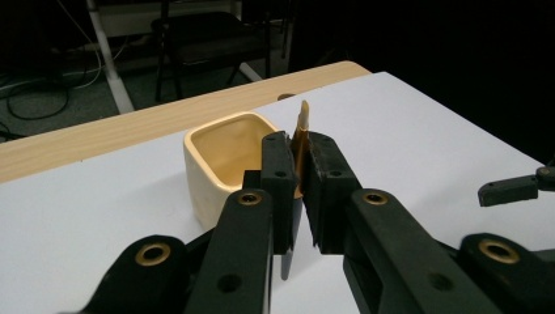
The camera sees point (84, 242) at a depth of 11.1 inches.
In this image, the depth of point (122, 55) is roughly 67.6 inches.
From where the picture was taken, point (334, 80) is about 24.0 inches away.
